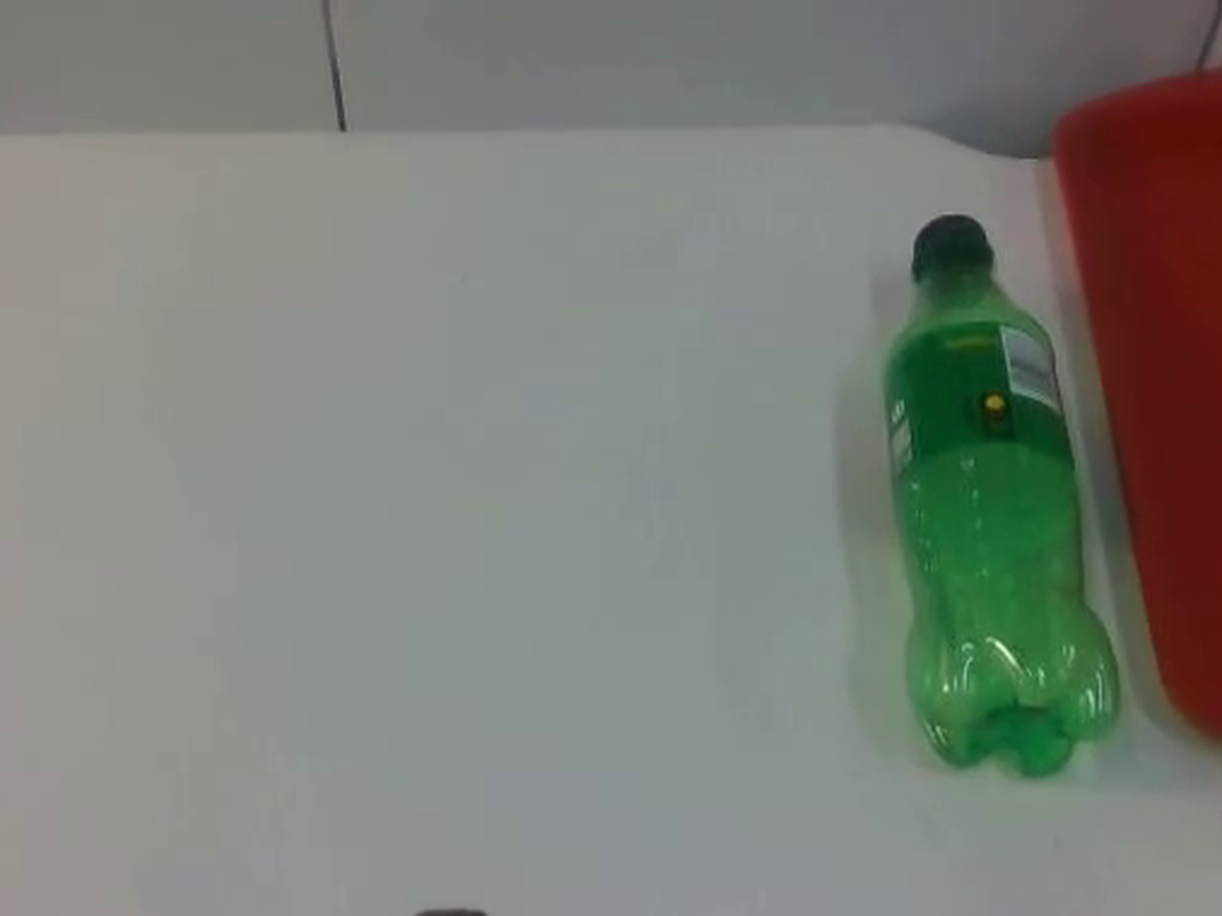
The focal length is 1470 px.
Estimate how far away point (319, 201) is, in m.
0.670
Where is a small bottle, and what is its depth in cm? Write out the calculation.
Location: (987, 507)
Endpoints: (897, 515), (1076, 479)
Span in the image = √((1076 − 897)² + (515 − 479)²) = 183 px
True span ≈ 5.8 cm
Distance from the camera = focal length × true span / span in the image = 1470 × 5.8 / 183 = 46.6 cm
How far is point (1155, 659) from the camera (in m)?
0.504
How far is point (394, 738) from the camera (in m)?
0.491
